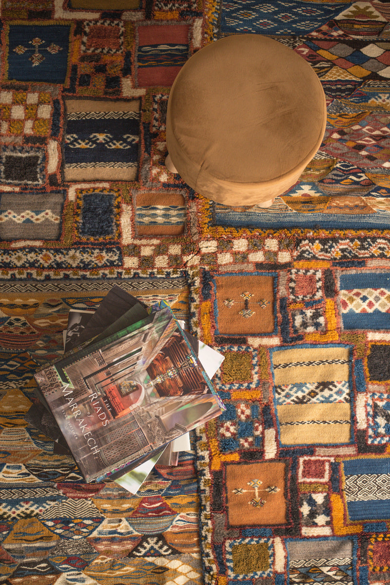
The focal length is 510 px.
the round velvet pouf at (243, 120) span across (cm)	35.0
